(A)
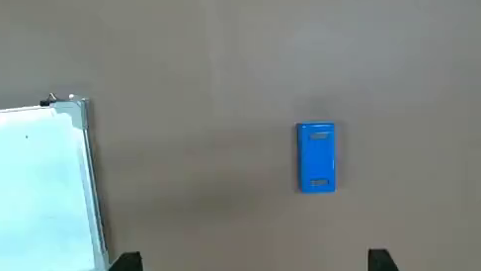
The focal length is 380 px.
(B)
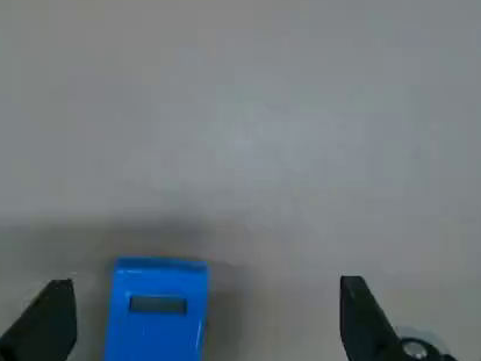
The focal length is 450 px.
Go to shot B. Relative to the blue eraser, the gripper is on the right.
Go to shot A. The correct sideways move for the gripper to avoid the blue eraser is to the left.
